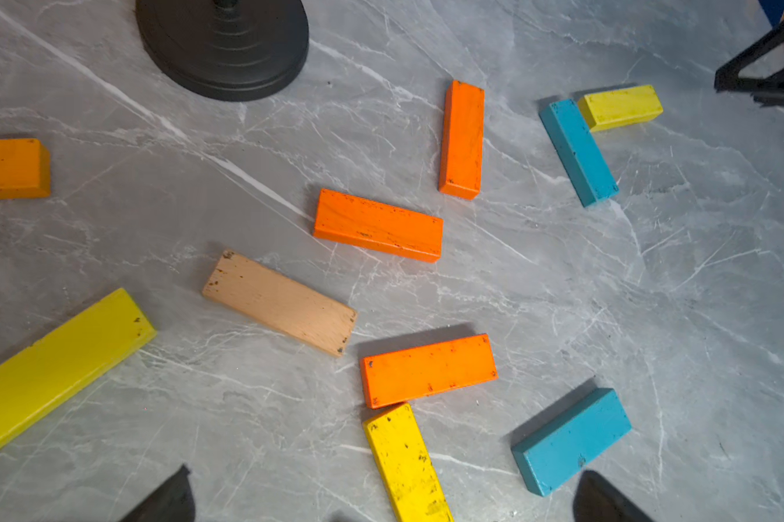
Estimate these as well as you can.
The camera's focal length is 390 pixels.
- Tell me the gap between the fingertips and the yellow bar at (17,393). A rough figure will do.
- 8 inches
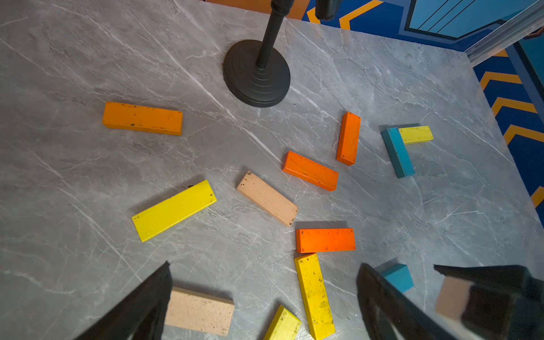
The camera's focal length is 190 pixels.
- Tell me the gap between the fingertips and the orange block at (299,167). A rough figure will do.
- 8 inches
